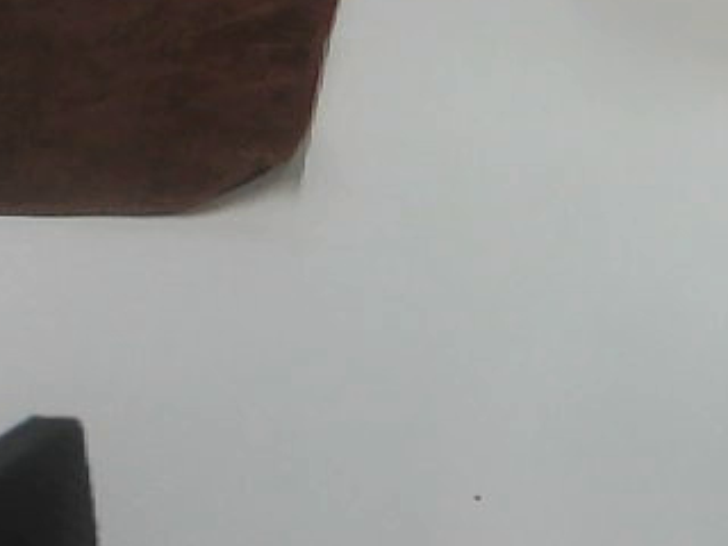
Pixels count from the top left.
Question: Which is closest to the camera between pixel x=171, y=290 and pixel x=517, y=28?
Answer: Looking at pixel x=171, y=290 and pixel x=517, y=28, the camera sits closer to pixel x=171, y=290.

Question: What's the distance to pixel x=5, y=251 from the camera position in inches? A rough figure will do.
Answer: From the lens, pixel x=5, y=251 is about 18 in away.

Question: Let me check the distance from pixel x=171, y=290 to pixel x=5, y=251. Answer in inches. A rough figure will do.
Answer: distance from pixel x=171, y=290 to pixel x=5, y=251 is roughly 3 in

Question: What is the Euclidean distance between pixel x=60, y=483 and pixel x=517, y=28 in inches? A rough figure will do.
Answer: The distance of pixel x=60, y=483 from pixel x=517, y=28 is about 17 in.

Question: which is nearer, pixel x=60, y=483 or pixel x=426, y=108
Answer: Comparing pixel x=60, y=483 and pixel x=426, y=108, the smaller distance from the camera belongs to pixel x=60, y=483.

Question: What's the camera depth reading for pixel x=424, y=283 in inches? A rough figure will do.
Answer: From the lens, pixel x=424, y=283 is about 17 in away.

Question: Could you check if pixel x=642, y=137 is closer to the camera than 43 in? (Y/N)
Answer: Y.

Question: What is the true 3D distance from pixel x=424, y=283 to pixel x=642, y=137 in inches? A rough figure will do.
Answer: A string stretched from pixel x=424, y=283 to pixel x=642, y=137 would measure 5 in.

